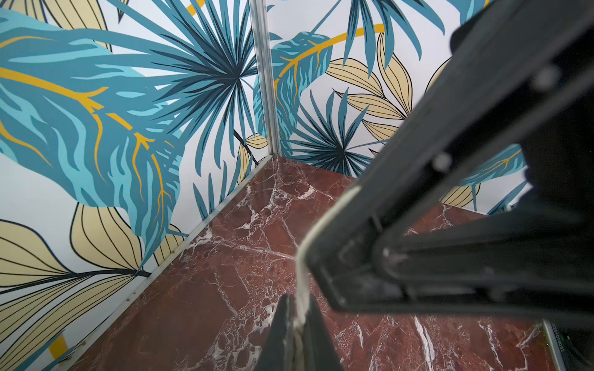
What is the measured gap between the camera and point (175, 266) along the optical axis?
0.469 meters

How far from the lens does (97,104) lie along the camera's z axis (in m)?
0.327

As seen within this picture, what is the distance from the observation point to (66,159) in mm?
310

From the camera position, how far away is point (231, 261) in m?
0.475

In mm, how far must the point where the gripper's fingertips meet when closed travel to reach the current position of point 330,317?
351

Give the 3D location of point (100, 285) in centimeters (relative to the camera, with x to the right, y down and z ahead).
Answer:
(-36.8, 17.6, 38.9)

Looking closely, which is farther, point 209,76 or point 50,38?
point 209,76

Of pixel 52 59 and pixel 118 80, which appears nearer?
pixel 52 59

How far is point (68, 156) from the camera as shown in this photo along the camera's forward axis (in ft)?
1.019

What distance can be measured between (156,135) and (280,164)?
389 mm

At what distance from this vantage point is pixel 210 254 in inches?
19.17

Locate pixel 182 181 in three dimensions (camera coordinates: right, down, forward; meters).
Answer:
(-0.274, -0.006, 0.498)

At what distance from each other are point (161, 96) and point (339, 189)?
490 millimetres

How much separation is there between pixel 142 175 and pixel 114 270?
0.181 meters

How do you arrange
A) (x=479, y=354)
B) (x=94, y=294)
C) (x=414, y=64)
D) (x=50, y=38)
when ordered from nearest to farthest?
1. (x=50, y=38)
2. (x=479, y=354)
3. (x=94, y=294)
4. (x=414, y=64)

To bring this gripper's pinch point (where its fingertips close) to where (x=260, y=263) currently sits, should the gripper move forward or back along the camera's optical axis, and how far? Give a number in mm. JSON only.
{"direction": "forward", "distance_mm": 374}

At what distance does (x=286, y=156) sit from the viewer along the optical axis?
2.743 ft

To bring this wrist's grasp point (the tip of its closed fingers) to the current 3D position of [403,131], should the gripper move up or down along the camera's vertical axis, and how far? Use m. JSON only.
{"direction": "up", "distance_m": 0.061}

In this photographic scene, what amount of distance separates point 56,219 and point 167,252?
0.222m

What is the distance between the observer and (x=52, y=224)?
12.29 inches

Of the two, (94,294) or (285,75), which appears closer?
(94,294)

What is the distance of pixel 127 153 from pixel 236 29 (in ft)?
1.272

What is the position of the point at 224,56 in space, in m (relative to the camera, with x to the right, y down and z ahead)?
(-0.183, -0.302, 0.524)

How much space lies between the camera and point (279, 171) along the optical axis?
71.1cm

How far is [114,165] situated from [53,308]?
9.13 inches

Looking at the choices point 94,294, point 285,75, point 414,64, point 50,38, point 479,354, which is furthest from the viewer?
point 285,75

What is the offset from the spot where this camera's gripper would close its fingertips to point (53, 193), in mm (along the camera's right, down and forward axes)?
(-358, -38, 211)
